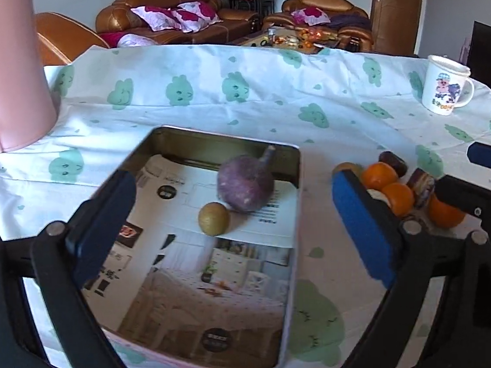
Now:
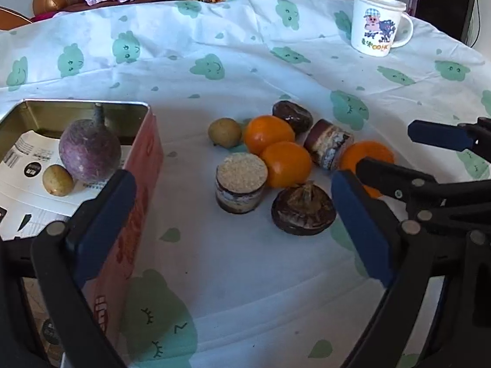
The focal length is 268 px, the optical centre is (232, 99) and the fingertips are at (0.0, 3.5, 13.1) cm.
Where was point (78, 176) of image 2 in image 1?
[239, 205]
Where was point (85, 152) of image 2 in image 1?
[255, 187]
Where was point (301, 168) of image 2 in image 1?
[408, 203]
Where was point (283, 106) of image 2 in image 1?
[389, 156]
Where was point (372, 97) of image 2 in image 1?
[444, 151]
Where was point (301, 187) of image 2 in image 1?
[410, 216]
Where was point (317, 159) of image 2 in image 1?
[415, 197]
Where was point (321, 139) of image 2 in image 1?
[419, 182]
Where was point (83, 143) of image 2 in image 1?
[254, 179]
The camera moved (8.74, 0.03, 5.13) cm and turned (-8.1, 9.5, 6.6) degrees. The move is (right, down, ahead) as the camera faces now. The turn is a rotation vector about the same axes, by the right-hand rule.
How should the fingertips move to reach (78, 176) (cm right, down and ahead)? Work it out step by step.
In image 1: (239, 205)
Lens distortion: too large to triangulate
Estimated depth ≈ 16.3 cm
Right of the camera ≈ -11.0 cm
Down from the camera ≈ 5.5 cm
Offset = (right, down, depth) - fingertips = (-11.0, 5.5, 16.3) - (0.0, 3.5, 13.1) = (-11.0, 2.0, 3.2) cm
Between the fingers? no
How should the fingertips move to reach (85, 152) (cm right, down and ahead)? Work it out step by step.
In image 1: (255, 187)
Lens distortion: too large to triangulate
Estimated depth ≈ 16.3 cm
Right of the camera ≈ -10.3 cm
Down from the camera ≈ 3.7 cm
Offset = (right, down, depth) - fingertips = (-10.3, 3.7, 16.3) - (0.0, 3.5, 13.1) = (-10.3, 0.2, 3.2) cm
Between the fingers? no
